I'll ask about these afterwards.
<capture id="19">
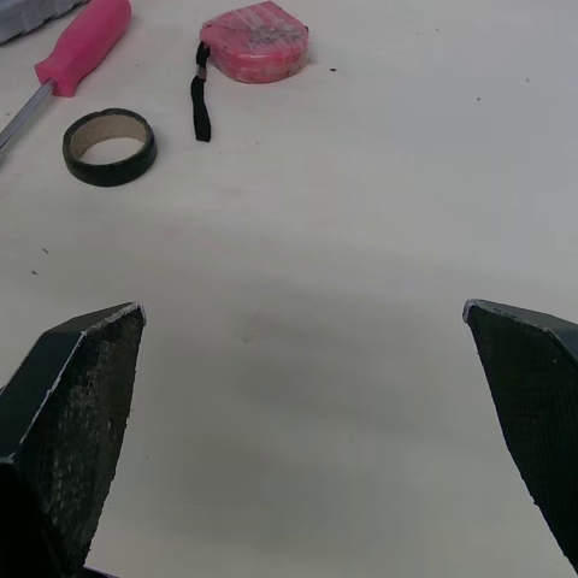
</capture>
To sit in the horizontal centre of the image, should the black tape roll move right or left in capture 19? Right
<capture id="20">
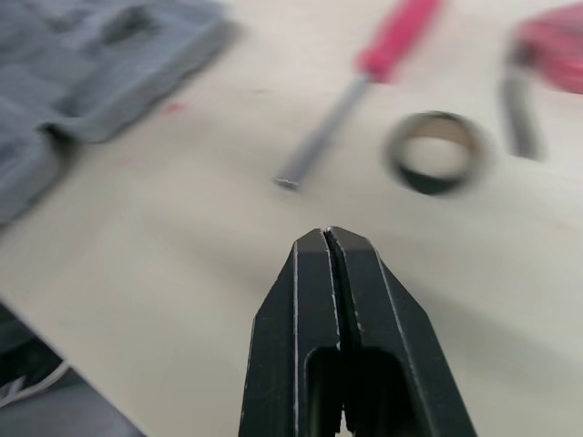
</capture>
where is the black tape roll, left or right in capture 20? Right
